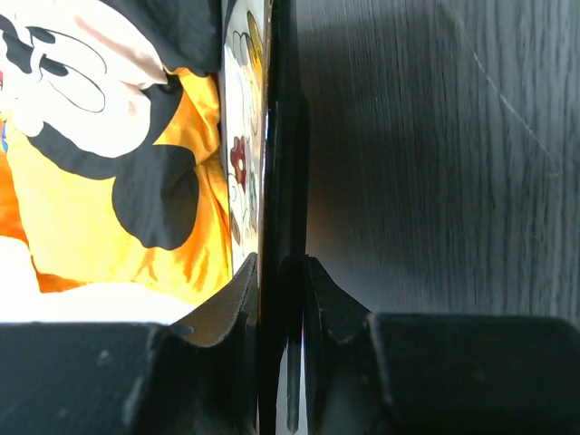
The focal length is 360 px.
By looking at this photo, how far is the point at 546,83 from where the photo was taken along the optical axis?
0.274 ft

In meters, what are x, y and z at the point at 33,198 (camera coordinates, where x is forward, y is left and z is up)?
(0.462, 0.339, 0.027)

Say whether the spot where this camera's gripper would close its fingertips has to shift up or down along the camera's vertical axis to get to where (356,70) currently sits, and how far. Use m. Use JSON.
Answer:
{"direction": "up", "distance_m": 0.082}

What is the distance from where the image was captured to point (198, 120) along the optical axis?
15.82 inches

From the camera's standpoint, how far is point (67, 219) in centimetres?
45.9

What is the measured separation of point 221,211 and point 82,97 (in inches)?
8.01

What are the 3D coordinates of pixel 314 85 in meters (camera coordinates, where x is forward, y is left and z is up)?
(0.188, -0.012, 0.071)

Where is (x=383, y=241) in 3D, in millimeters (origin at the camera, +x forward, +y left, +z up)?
(162, -42, -10)

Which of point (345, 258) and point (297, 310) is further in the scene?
point (345, 258)

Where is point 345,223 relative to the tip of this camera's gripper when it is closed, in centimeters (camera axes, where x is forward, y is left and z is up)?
(4.1, -3.3, 1.6)

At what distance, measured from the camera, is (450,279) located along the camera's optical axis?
127mm

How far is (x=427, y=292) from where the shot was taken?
0.463 ft

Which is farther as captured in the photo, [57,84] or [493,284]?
[57,84]

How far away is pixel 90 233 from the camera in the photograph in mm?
463

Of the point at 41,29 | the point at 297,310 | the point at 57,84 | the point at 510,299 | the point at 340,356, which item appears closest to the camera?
the point at 340,356

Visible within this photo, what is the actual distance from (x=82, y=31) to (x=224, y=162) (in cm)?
19.4

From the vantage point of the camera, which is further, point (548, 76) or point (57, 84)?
point (57, 84)

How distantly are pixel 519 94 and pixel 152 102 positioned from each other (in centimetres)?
37.7

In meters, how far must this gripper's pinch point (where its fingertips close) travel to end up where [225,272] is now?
0.371

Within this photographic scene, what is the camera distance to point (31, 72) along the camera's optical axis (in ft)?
1.258

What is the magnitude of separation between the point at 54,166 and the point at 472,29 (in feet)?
1.545

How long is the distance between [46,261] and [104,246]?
0.420 feet

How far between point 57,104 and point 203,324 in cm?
42.6

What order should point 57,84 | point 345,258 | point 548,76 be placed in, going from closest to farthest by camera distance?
point 548,76 < point 345,258 < point 57,84

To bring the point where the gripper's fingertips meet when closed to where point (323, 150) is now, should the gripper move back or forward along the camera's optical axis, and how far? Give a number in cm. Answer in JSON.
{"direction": "forward", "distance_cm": 4.6}

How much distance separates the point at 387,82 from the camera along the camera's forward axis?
135 millimetres

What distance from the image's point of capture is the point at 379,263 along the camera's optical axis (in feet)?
0.553
